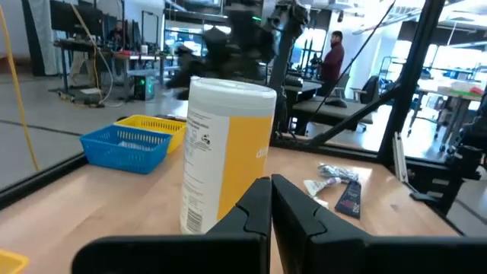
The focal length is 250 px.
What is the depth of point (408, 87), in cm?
66.9
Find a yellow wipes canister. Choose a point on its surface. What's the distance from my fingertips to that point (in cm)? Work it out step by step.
Where the fingertips would meet: pixel (268, 183), depth ≈ 11.0 cm
Yellow wipes canister: pixel (230, 105), depth ≈ 26.1 cm
Ahead = object depth - fingertip depth = 26.1 - 11.0 = 15.1 cm
Right of the fingertips ≈ -2.6 cm
Down from the fingertips ≈ -5.6 cm
Total distance = √(ahead² + right² + down²) = √(15.1² + (-2.6)² + (-5.6)²) = 16.3 cm
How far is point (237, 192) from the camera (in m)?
0.298
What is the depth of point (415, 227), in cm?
43.8
